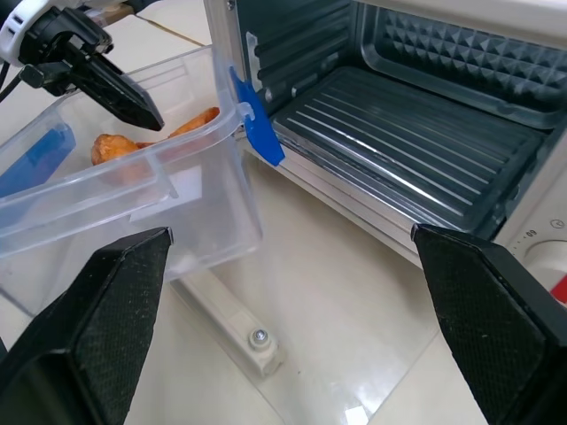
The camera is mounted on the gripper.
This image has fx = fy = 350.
how far away is the spot at pixel (111,412) from the camera in this shot
a: 6.5 cm
b: 12.8 cm
c: 25.3 cm
Answer:
a: 6.5 cm
Work out how far the spot at pixel (339,78) is from the camera's viewpoint.
a: 38.6 cm
b: 23.9 cm
c: 62.4 cm
Answer:
a: 38.6 cm
Looking at this photo, what's the depth of the spot at pixel (392,104)?
a: 35.6 cm
b: 70.8 cm
Answer:
a: 35.6 cm
